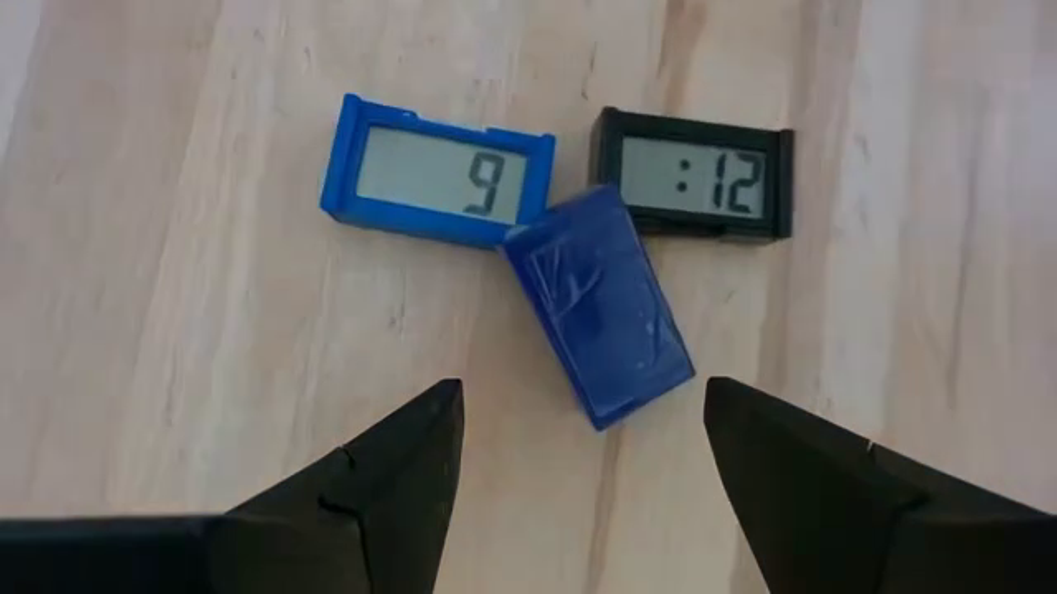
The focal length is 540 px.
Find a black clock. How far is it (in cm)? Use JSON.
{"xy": [694, 174], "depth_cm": 17.1}
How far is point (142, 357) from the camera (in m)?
0.161
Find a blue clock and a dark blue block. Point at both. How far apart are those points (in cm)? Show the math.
Blue clock: at (440, 170), depth ≈ 15.8 cm
Dark blue block: at (598, 327), depth ≈ 15.3 cm
Gap across the image ≈ 6.5 cm
Depth gap = 15.8 - 15.3 = 0.5 cm
Distance = sqrt(gap across the image^2 + depth gap^2) = sqrt(6.5^2 + 0.5^2) = 6.5 cm
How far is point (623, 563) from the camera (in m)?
0.172
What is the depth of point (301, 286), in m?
0.167
